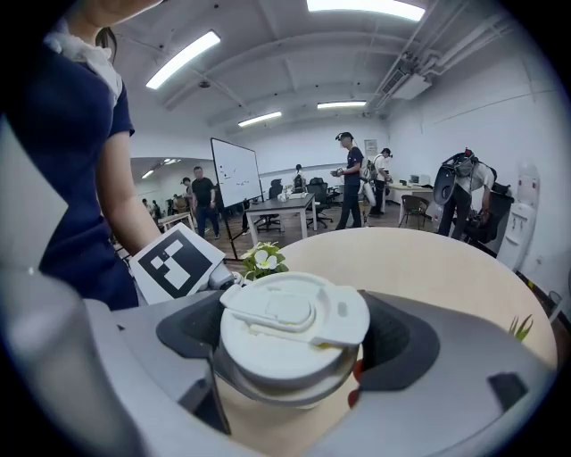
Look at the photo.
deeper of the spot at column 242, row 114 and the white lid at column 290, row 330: The spot at column 242, row 114
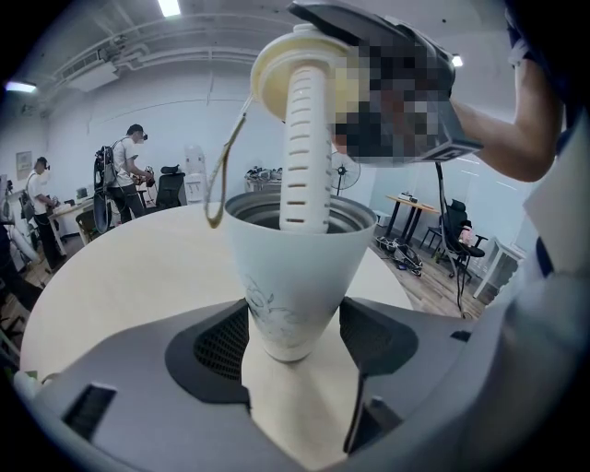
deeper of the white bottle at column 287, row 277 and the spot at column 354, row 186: The spot at column 354, row 186
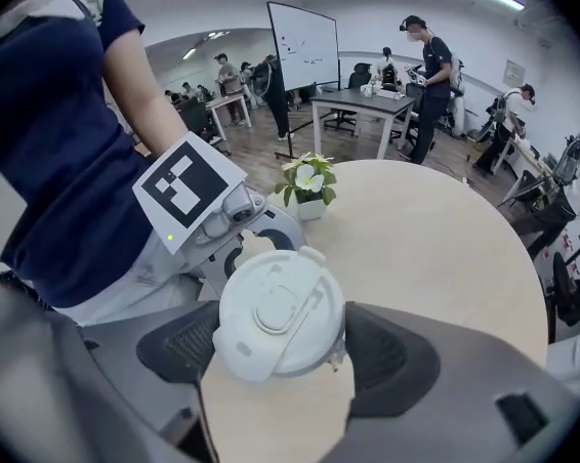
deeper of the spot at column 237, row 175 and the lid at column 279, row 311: The spot at column 237, row 175
